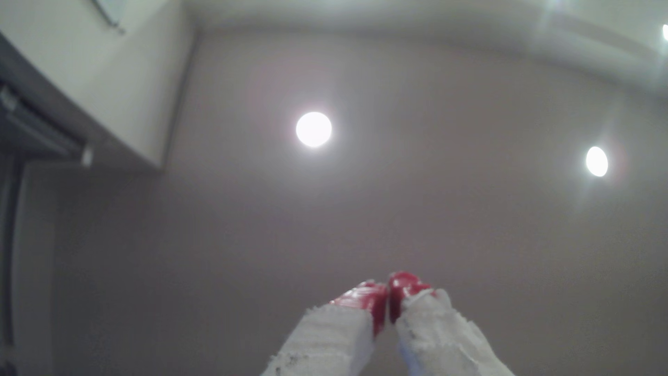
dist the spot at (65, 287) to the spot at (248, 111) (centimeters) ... 68
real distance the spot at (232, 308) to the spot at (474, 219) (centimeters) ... 56
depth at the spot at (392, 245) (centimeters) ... 90
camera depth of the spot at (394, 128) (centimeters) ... 95
